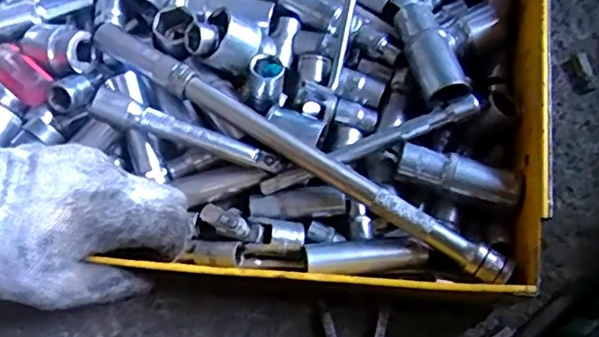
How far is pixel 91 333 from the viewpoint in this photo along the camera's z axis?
1.312 feet

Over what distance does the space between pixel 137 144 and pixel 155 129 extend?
0.083 feet

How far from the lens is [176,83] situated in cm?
40.8

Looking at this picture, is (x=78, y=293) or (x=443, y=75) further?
(x=443, y=75)

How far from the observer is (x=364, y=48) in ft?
1.47

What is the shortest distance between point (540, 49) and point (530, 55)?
10mm

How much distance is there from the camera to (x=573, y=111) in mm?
447

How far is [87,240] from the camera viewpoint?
0.32 meters

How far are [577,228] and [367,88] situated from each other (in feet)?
0.57

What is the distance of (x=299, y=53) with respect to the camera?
442 mm

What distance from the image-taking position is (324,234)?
1.315 feet

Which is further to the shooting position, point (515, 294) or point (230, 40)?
point (230, 40)

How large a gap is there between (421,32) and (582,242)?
0.18 m

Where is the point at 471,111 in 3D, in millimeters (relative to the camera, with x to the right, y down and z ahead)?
(111, -37, 397)

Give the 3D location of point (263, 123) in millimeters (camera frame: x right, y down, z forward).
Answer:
(-23, -29, 397)

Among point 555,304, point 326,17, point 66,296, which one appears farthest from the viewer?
point 326,17

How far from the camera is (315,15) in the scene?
45.2 cm

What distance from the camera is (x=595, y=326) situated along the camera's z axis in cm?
35.4

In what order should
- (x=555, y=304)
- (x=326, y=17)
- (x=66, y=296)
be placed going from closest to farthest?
(x=66, y=296) < (x=555, y=304) < (x=326, y=17)

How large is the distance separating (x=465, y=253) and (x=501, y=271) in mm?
23

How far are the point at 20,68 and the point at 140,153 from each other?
97 mm

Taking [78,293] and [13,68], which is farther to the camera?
[13,68]

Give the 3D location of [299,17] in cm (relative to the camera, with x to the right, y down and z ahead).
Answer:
(0.0, -11.2, 45.4)
